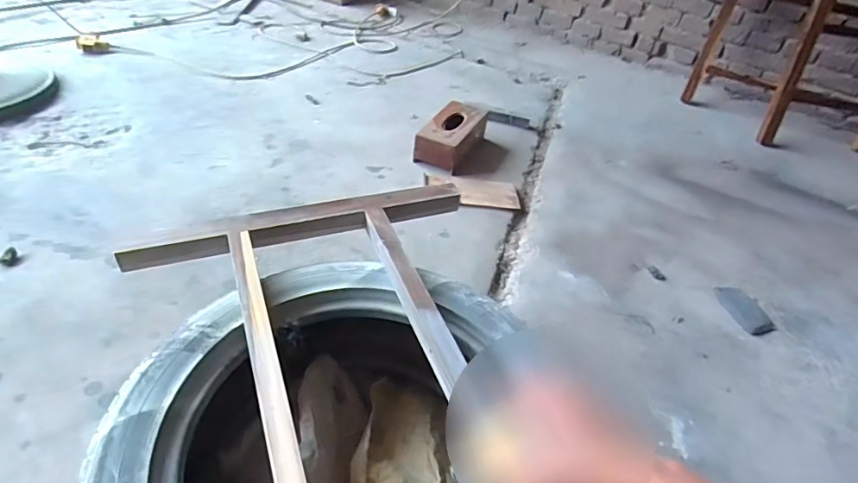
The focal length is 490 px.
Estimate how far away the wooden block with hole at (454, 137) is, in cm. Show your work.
Edges: (475, 105), (425, 164)
Real size ≈ 22.5 cm
Size in the image = √((475 - 425)² + (164 - 105)²) = 77 px
Depth = focal length × real size / size in the image = 490 × 22.5 / 77 = 143.2 cm
